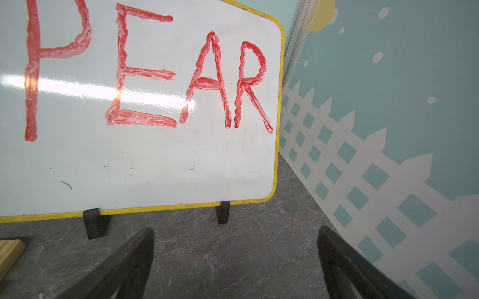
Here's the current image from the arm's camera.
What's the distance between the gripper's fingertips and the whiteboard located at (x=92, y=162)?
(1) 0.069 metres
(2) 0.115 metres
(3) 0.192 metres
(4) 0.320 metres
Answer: 3
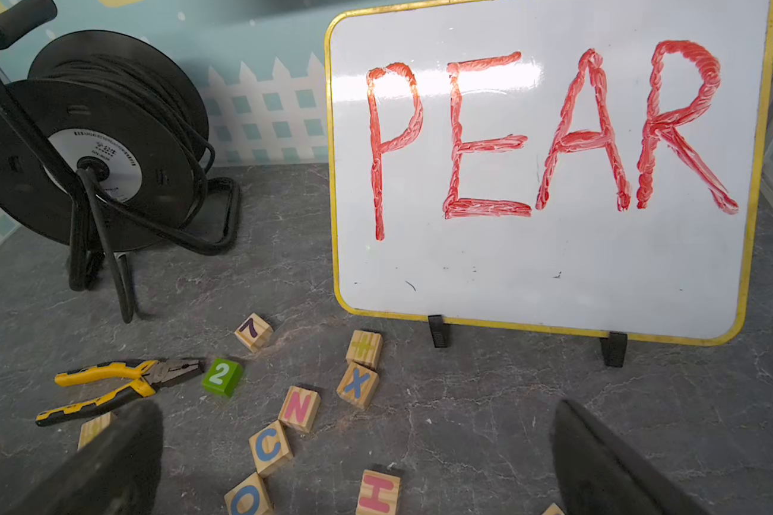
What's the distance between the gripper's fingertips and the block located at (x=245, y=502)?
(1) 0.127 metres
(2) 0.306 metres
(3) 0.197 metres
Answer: 2
